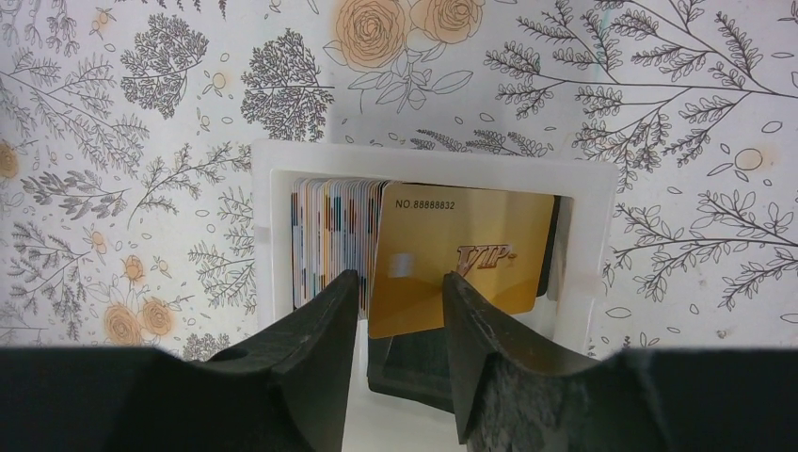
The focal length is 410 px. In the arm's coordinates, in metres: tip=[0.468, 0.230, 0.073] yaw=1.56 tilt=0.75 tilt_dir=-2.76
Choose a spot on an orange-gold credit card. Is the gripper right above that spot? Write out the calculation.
Orange-gold credit card: pixel (470, 231)
Going straight down, the gripper lands at: (400, 280)
Offset right in the picture: about 0.023 m
Offset up in the picture: about 0.018 m
Picture right, in the arm's axes = (cos(yaw), sin(yaw)) = (cos(1.56), sin(1.56)) = (0.011, 1.000)
Picture up, in the arm's axes = (-sin(yaw), cos(yaw)) = (-1.000, 0.011)
Move = offset right * picture right + offset up * picture up = 0.023 * (0.011, 1.000) + 0.018 * (-1.000, 0.011) = (-0.018, 0.023) m
Goal = tip + move = (0.468, 0.230) + (-0.018, 0.023) = (0.450, 0.253) m
Length of the move = sqrt((-0.018)^2 + 0.023^2) = 0.029 m
Lined up (within 0.02 m)? 0.029 >= 0.02, so no
